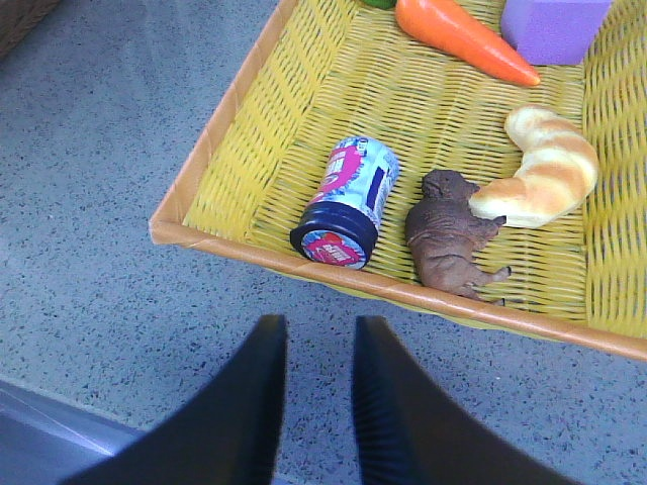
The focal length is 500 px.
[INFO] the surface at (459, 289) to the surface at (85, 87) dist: 0.34 m
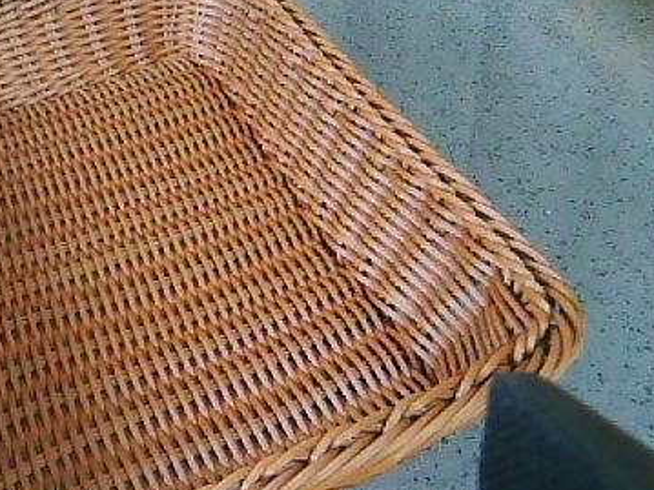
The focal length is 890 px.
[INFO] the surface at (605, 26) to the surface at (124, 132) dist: 0.27 m
